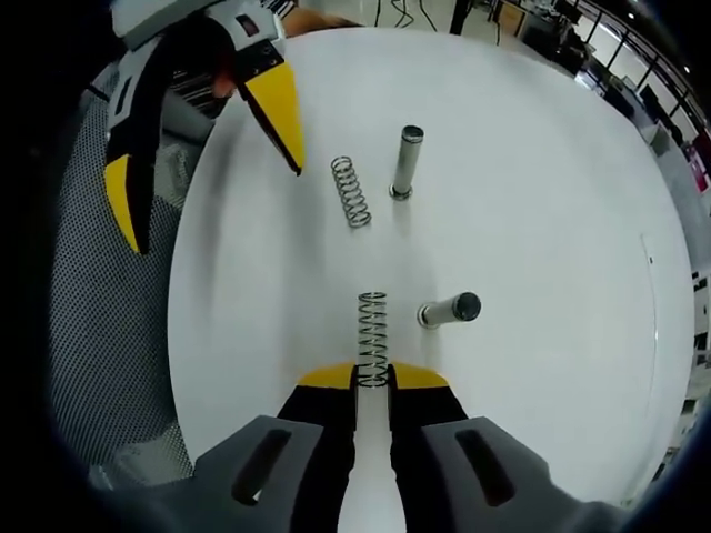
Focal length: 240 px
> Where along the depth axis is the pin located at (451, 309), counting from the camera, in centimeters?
approximately 8.8cm
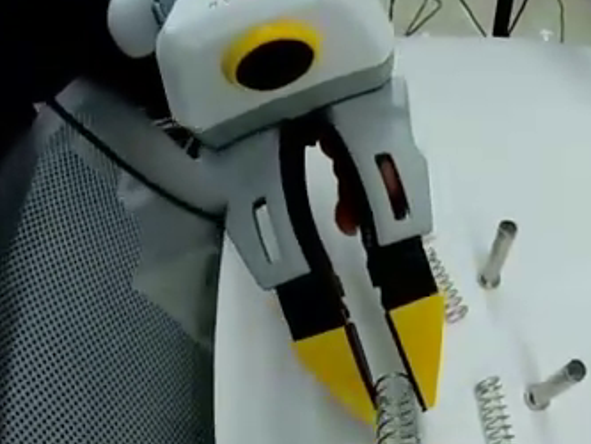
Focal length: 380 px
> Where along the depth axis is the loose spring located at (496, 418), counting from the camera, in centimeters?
approximately 17.0cm
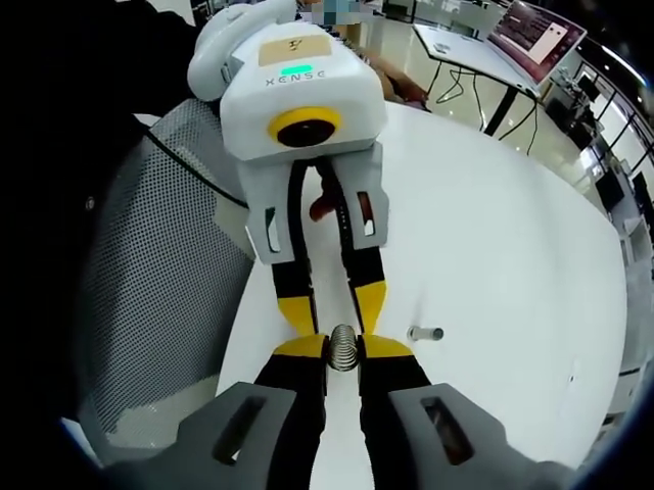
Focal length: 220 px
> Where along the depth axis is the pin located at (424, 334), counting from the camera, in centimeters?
approximately 16.8cm
